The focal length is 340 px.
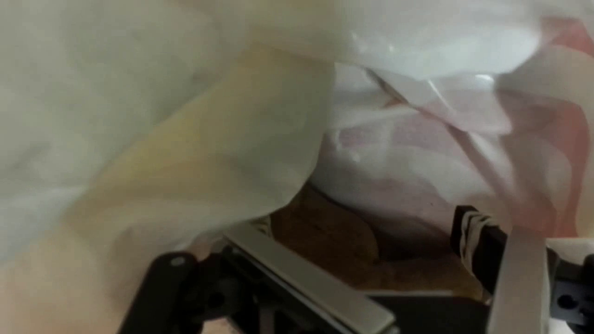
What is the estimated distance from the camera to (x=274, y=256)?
100 millimetres

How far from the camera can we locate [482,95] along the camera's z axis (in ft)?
0.522

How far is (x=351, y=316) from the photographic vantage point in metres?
0.076

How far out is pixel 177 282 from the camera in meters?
0.093

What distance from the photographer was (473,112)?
0.525ft
